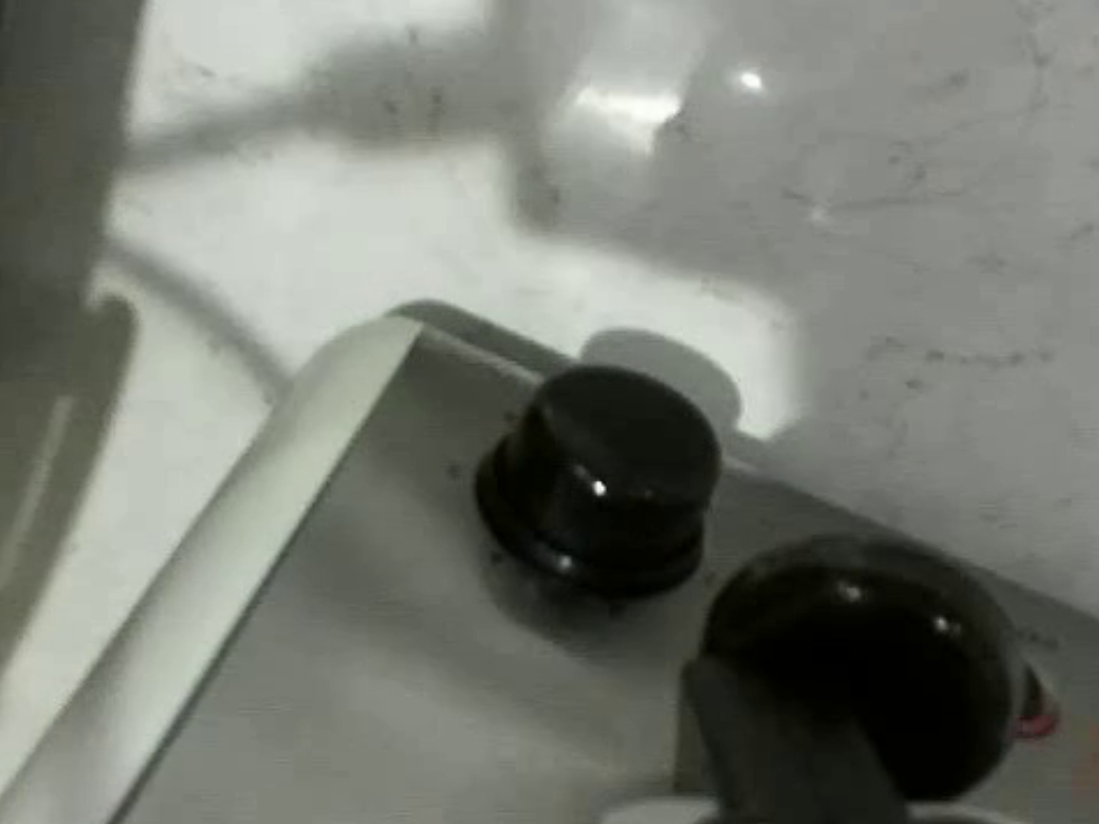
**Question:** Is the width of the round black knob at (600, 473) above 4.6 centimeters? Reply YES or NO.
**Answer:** NO

